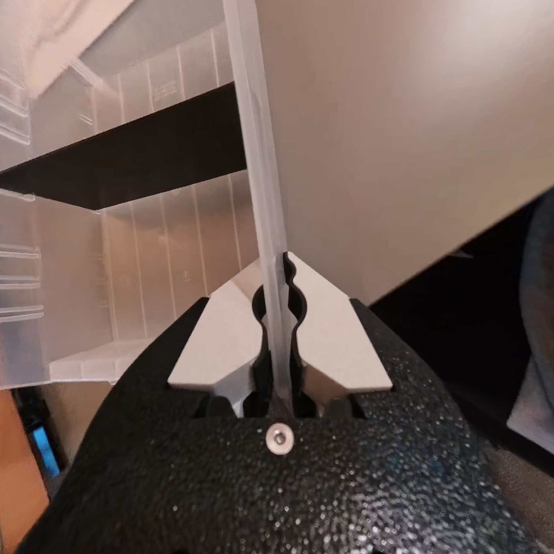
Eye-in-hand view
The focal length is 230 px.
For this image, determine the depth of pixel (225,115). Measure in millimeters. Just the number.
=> 137
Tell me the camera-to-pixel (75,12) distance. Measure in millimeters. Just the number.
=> 263
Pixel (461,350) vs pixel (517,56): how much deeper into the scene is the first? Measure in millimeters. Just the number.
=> 130
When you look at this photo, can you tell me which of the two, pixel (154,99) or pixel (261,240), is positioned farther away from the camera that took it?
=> pixel (154,99)
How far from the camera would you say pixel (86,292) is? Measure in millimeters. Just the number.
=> 223
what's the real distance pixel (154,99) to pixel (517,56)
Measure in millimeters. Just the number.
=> 294
